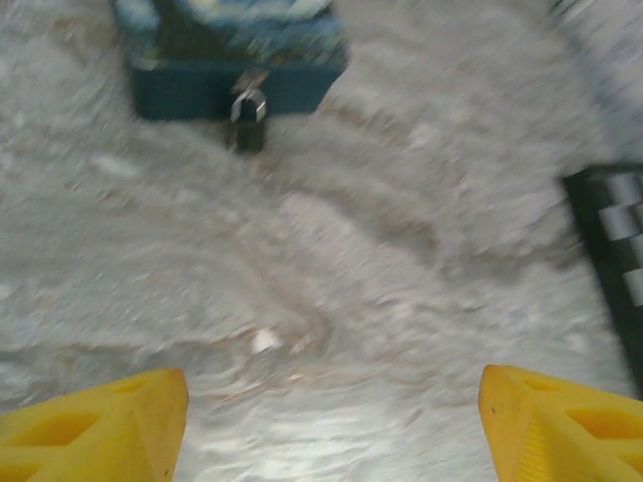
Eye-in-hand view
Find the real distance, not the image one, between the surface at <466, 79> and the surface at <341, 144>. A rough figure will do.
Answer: 227 mm.
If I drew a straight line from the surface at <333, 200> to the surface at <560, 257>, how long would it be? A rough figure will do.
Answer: 302 mm.
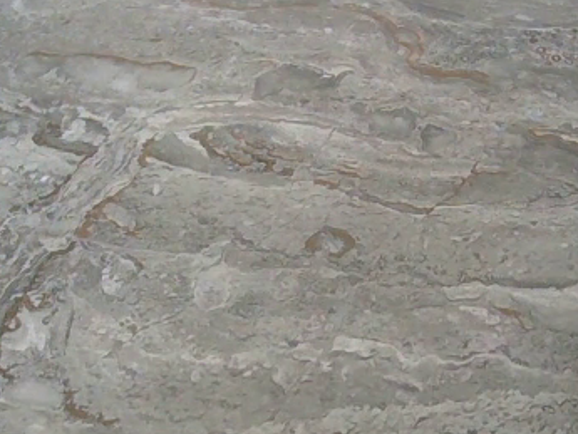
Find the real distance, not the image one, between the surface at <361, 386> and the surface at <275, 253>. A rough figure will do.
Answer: 50 mm.
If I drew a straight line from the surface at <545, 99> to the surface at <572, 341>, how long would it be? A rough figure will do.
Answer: 102 mm.
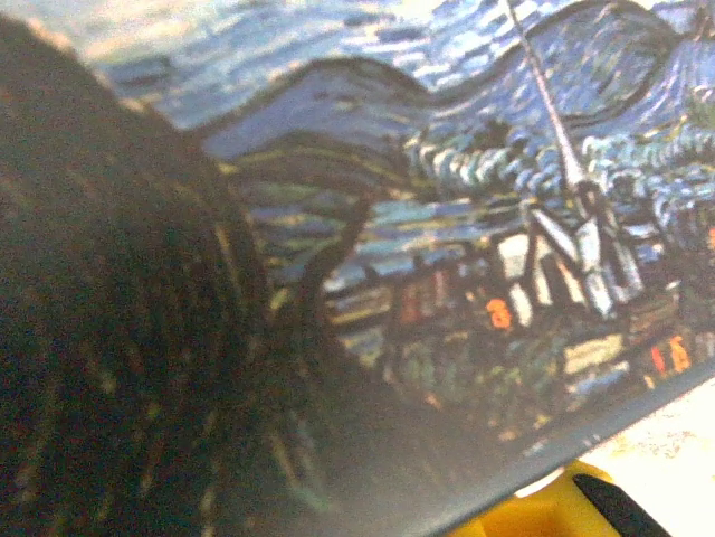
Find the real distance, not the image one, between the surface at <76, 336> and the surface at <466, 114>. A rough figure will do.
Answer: 35 mm.
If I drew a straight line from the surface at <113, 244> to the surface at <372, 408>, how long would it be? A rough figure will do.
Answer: 21 mm.
